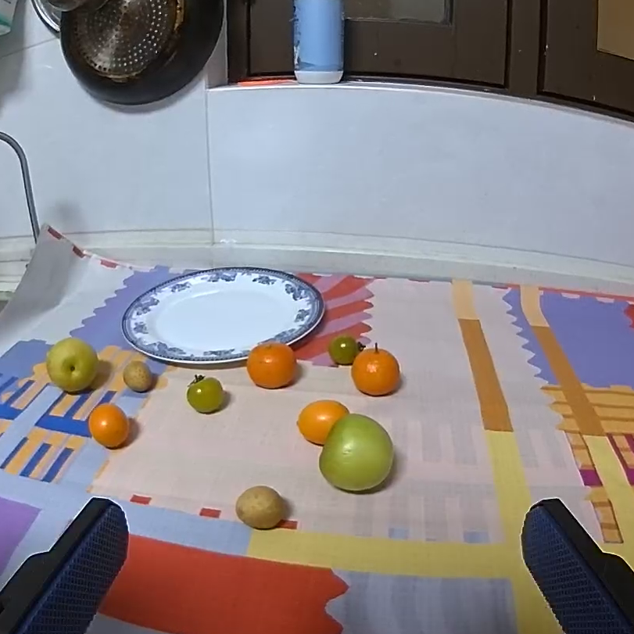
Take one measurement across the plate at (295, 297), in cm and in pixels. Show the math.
Real size ≈ 21.2 cm
Opposite edges: (122, 328), (324, 306)
Apparent size = √((324 − 122)² + (328 − 306)²) = 203 px
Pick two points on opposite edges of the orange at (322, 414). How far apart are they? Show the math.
Real size ≈ 3.4 cm
Opposite edges: (304, 437), (334, 400)
Apparent size = √((334 − 304)² + (437 − 400)²) = 48 px
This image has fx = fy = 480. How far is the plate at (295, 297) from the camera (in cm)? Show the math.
Depth = focal length × real size ÷ apparent size = 480 × 21.2 ÷ 203 = 50.1 cm
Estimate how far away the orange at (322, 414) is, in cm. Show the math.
Depth = focal length × real size ÷ apparent size = 480 × 3.4 ÷ 48 = 34.0 cm
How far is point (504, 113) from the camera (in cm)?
46.9
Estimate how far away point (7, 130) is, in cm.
53.6
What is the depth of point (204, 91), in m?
0.497
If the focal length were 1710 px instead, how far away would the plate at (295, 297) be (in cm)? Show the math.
Depth = focal length × real size ÷ apparent size = 1710 × 21.2 ÷ 203 = 178.6 cm
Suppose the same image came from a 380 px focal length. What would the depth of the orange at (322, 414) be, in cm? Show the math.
Depth = focal length × real size ÷ apparent size = 380 × 3.4 ÷ 48 = 26.9 cm
